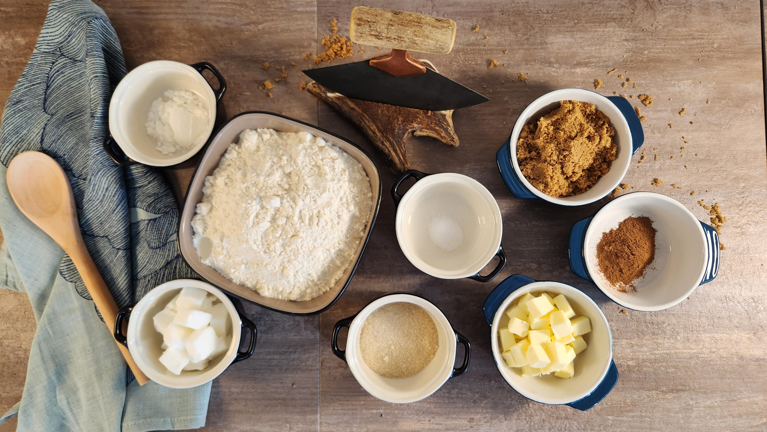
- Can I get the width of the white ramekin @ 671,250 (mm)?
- Around 112 millimetres
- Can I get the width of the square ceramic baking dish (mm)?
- Around 189 millimetres
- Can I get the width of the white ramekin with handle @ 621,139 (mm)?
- Around 108 millimetres
